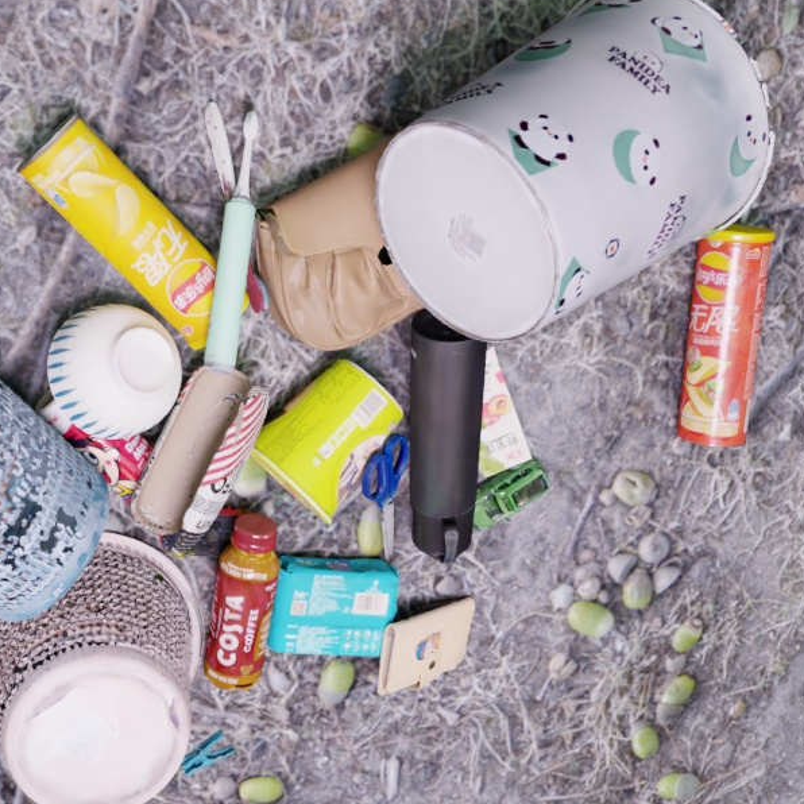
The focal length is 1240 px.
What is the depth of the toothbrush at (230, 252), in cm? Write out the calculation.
Opposite edges: (217, 105), (215, 368)
Real size across the view ≈ 22.0 cm
Size in pixels = √((217 - 215)² + (368 - 105)²) = 263 px
Depth = focal length × real size / size in pixels = 1240 × 22.0 / 263 = 103.7 cm
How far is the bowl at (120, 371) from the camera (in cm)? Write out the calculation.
Opposite edges: (47, 371), (182, 371)
Real size across the view ≈ 11.5 cm
Size in pixels = 182 - 47 = 135 px
Depth = focal length × real size / size in pixels = 1240 × 11.5 / 135 = 105.6 cm
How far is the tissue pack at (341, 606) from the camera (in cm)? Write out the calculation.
Opposite edges: (273, 607), (397, 607)
Real size across the view ≈ 12.1 cm
Size in pixels = 397 - 273 = 124 px
Depth = focal length × real size / size in pixels = 1240 × 12.1 / 124 = 121.0 cm
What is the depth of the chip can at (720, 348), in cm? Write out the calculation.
Opposite edges: (737, 223), (704, 445)
Real size across the view ≈ 22.0 cm
Size in pixels = √((737 - 704)² + (445 - 223)²) = 224 px
Depth = focal length × real size / size in pixels = 1240 × 22.0 / 224 = 121.8 cm
